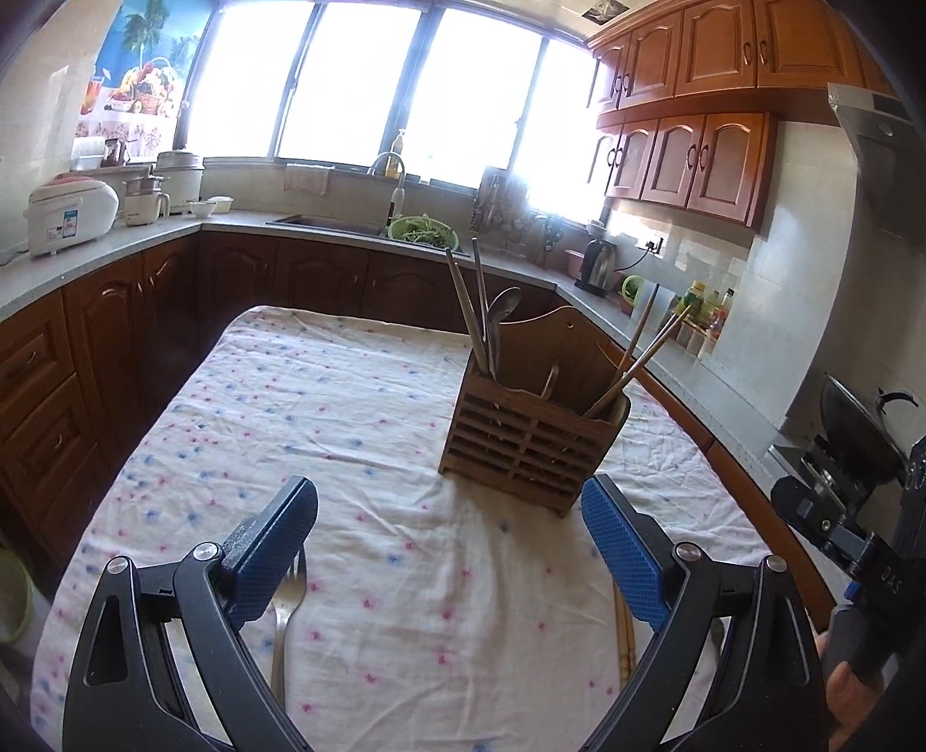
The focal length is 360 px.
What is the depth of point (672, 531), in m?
0.331
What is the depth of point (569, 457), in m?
0.303
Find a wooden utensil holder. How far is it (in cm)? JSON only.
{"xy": [515, 442], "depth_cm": 31.4}
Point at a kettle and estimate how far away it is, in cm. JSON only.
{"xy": [599, 260], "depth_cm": 133.2}
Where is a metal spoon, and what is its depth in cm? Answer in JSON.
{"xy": [506, 301], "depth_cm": 26.6}
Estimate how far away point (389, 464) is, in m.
0.342
